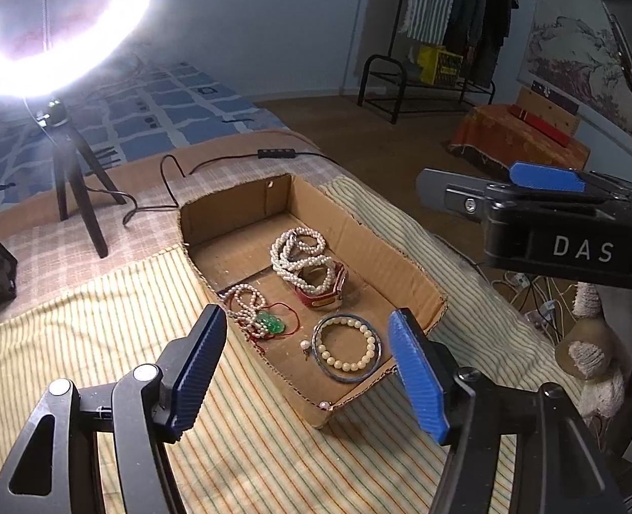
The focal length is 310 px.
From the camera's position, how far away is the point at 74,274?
29.9 cm

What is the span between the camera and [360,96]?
183.7cm

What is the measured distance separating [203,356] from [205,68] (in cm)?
174.5

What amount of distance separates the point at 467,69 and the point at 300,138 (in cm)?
216.3

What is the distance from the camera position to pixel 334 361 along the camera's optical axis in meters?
0.276

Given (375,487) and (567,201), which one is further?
(375,487)

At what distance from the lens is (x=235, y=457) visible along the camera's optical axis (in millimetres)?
211

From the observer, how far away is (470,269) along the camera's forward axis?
41.2cm

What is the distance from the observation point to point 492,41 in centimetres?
167.4

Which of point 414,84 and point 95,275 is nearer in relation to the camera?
point 95,275

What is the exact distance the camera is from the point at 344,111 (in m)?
1.765

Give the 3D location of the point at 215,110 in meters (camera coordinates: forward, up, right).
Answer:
(0.739, 0.389, -0.268)

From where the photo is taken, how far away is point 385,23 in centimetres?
175.9

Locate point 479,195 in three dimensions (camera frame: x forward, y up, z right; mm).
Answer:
(108, 23, 64)

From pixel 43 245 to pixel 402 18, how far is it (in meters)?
2.042

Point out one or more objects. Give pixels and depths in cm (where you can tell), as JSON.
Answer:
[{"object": "white pearl necklace", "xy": [298, 248]}, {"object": "tripod", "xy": [86, 208], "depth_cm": 30.9}, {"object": "brown watch", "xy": [322, 299], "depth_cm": 31.4}, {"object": "blue bangle", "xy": [347, 348]}, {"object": "green pendant", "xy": [271, 324], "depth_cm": 30.0}, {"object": "shallow cardboard box", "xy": [410, 266], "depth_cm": 31.1}]

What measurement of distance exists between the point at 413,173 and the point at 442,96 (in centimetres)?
173.9

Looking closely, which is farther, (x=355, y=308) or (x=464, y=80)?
(x=464, y=80)
